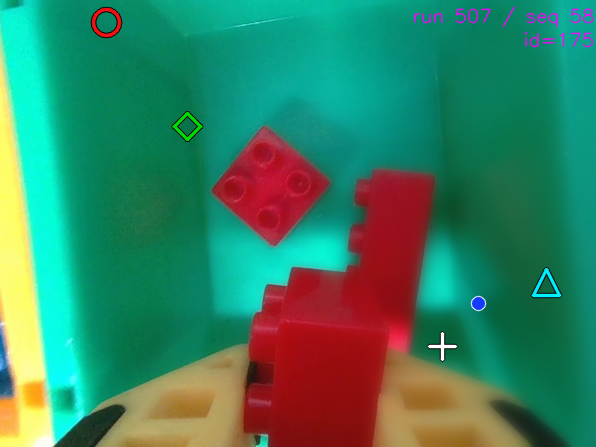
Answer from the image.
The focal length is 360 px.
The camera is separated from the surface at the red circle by 97 mm.
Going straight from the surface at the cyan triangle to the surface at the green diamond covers 129 mm.
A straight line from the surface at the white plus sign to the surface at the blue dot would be 34 mm long.
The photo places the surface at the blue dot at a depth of 118 mm.
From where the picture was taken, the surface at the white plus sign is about 143 mm away.
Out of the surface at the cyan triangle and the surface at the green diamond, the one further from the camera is the surface at the green diamond.
